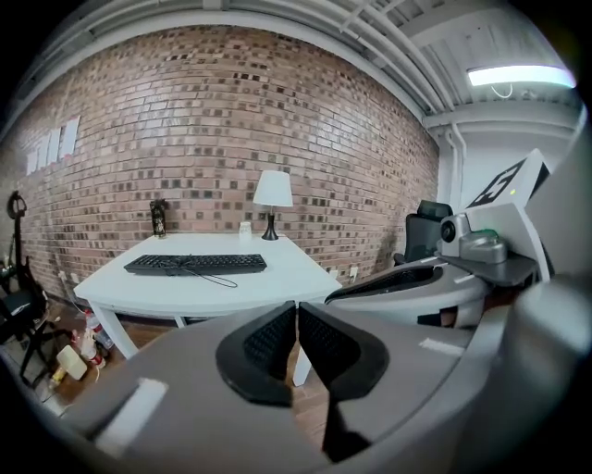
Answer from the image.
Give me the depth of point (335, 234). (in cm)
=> about 110.8 centimeters
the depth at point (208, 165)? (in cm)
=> about 66.6 centimeters
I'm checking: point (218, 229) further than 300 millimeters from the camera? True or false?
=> true
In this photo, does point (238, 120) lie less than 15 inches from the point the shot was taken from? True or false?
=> false
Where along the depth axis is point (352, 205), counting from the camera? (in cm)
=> about 110.4 centimeters
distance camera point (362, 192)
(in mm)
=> about 1107 millimeters
